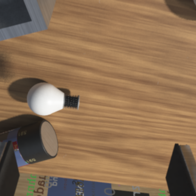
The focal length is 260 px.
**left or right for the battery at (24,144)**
Left.

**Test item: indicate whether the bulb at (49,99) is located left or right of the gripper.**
Left.

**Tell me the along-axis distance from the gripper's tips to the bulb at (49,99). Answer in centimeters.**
7.5 cm.

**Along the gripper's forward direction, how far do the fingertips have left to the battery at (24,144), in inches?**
2.7 in.

